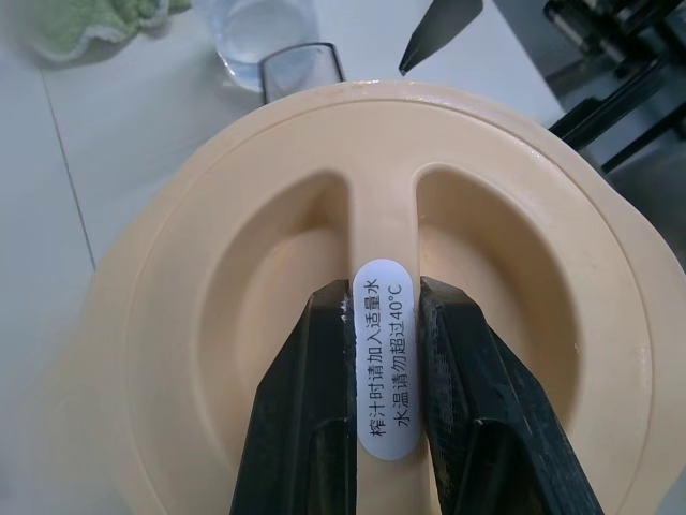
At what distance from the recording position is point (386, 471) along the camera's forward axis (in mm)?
83

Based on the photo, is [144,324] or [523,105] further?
[523,105]

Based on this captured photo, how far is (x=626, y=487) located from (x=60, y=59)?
1.534ft

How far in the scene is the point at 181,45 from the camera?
1.168ft

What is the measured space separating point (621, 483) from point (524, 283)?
49 millimetres

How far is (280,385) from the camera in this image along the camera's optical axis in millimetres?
68

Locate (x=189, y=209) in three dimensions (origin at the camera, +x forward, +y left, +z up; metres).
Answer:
(0.108, 0.039, 0.012)

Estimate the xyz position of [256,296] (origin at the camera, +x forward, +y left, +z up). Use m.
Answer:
(0.117, 0.024, -0.011)

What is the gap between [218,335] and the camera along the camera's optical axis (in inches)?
4.20

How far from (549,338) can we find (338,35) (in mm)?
316

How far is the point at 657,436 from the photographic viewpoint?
8.7 centimetres

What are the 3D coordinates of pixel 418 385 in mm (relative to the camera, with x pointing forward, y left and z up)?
(86, -16, -26)

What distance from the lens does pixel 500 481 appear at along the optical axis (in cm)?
6.3

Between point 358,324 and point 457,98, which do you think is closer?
point 358,324

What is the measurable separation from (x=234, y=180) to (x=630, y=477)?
0.368ft

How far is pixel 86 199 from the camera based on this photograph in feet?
1.082

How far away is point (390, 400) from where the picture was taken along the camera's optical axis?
85 mm

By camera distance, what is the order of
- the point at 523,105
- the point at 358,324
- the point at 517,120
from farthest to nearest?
the point at 523,105
the point at 517,120
the point at 358,324

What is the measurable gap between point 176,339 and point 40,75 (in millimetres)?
386

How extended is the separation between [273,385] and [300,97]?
3.42 inches

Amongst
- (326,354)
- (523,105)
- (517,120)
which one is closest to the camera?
(326,354)

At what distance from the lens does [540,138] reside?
0.379 feet

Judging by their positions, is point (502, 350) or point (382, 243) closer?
point (502, 350)
